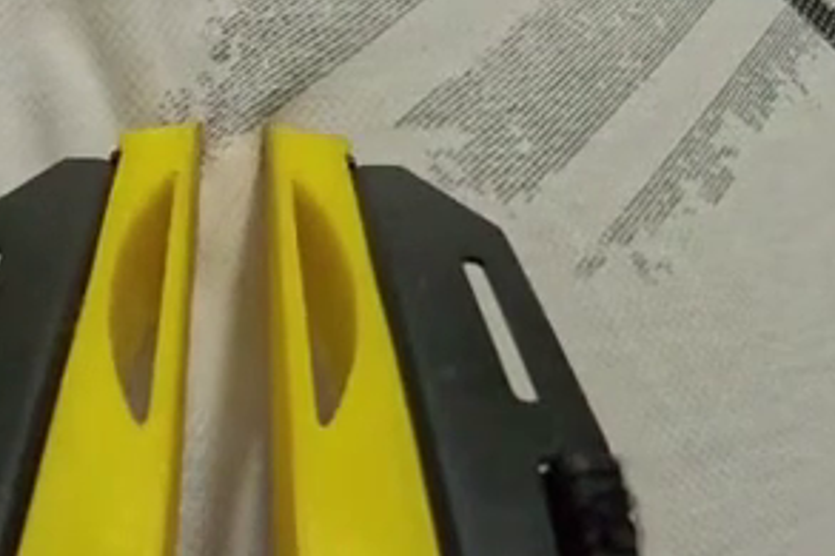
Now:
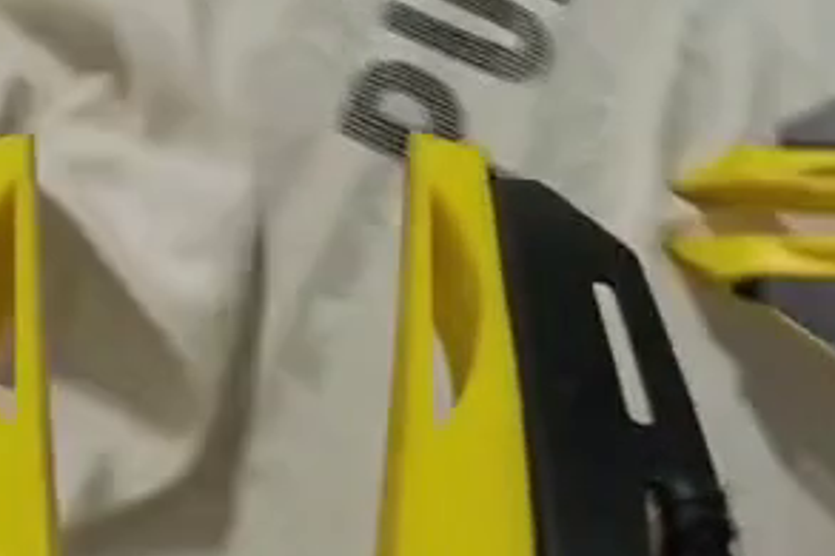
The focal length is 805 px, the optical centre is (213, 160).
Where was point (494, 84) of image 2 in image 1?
out of view
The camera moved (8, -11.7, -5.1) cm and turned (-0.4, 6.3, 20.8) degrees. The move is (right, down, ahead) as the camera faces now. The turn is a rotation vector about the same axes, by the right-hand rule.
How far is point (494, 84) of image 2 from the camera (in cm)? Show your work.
In image 1: out of view, so can't triangulate
Depth ~ 32.2 cm
